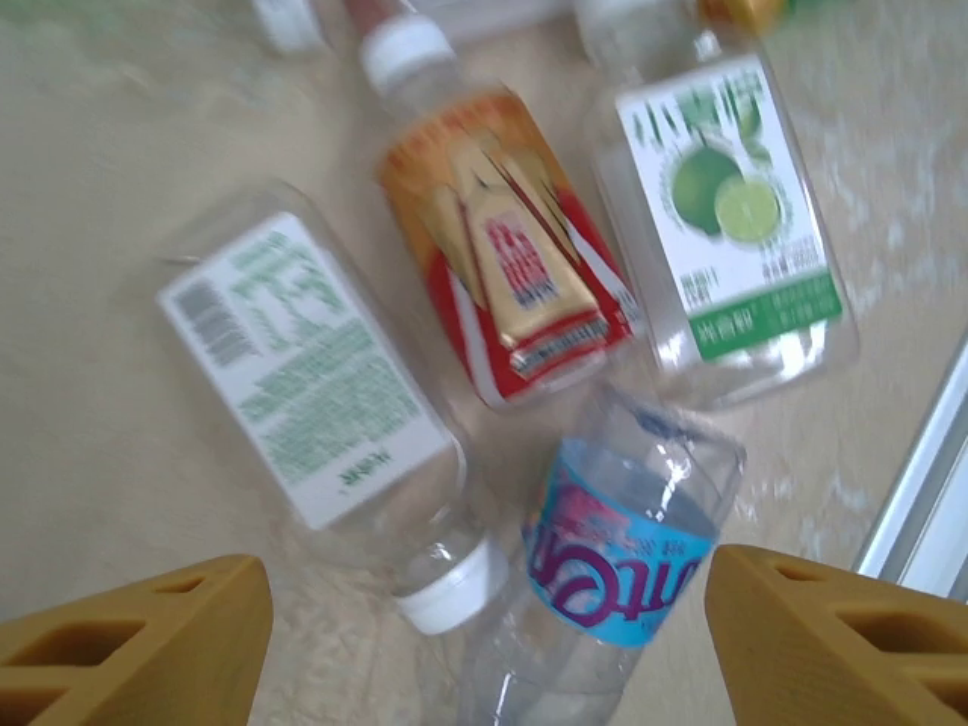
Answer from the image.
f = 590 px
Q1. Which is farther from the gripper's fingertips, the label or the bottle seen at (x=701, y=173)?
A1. The bottle

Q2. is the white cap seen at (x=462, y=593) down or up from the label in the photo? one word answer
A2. Down

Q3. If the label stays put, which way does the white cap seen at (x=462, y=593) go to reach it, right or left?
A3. Left

